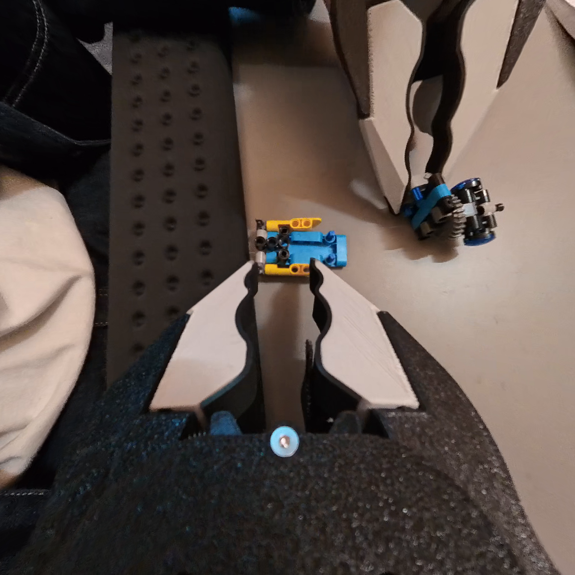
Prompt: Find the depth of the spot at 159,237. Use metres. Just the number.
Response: 0.168

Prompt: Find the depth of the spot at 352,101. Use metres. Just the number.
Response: 0.198

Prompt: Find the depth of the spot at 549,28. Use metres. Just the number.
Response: 0.193

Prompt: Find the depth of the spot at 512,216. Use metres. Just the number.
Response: 0.171

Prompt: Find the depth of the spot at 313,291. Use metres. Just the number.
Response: 0.130

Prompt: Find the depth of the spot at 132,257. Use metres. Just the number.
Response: 0.167

